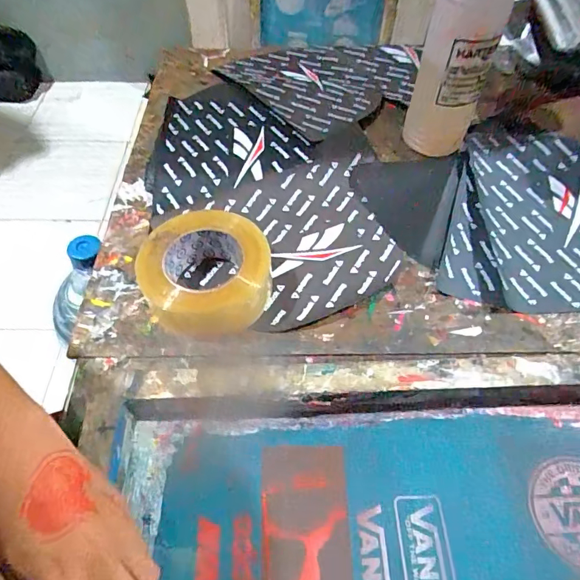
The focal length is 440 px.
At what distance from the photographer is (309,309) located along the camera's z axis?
1.541 feet

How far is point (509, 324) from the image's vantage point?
45.7 cm

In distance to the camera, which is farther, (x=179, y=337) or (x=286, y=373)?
(x=179, y=337)

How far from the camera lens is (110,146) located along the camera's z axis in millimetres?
1699

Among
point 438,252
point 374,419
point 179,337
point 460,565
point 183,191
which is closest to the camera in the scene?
point 460,565

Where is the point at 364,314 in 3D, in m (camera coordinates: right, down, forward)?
(0.078, 0.026, 0.465)

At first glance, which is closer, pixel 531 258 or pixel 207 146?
pixel 531 258

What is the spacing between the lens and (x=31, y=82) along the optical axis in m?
1.810

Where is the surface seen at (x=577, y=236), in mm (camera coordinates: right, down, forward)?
(340, -63, 525)

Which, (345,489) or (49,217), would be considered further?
(49,217)

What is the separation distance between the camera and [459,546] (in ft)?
1.126

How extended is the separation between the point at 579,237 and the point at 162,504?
0.532 m

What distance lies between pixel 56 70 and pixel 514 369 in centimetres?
209.7

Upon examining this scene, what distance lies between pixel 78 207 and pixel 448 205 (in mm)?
1332

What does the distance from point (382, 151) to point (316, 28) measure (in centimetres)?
117.7

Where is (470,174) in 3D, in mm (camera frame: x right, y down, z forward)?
(231, -149, 569)

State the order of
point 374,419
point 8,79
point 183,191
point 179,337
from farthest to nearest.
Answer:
point 8,79 → point 183,191 → point 179,337 → point 374,419

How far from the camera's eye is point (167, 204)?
0.557 meters

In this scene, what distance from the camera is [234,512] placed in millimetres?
360

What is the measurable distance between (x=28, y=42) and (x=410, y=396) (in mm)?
2024

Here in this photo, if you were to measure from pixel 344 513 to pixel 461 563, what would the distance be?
0.093 meters

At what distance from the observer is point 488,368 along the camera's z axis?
0.389 m

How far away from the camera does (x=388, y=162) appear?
23.50 inches
